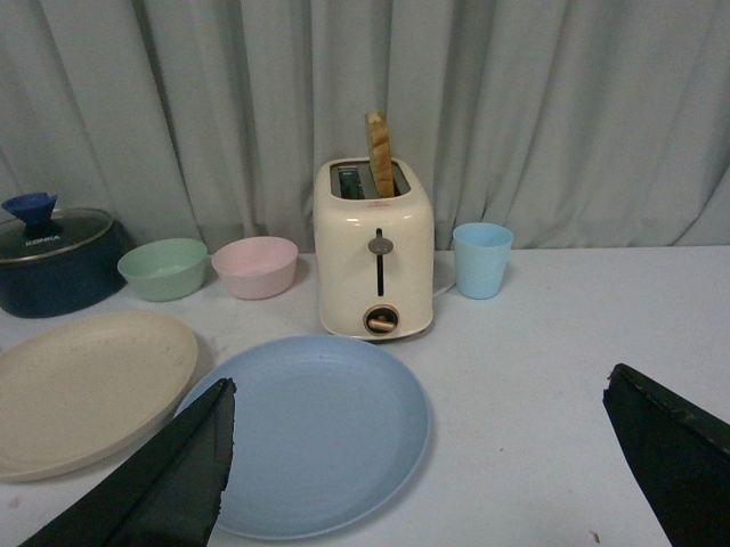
Depth estimate for the blue plate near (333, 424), please. Use inches.
Approximately 16.6 in.

My hand camera: how far up or down to the blue plate from my aim? Use inches.
Down by 10.2 in.

what's the side-to-side gap from the fingers to the blue plate
Use inches.
Left by 1.5 in.

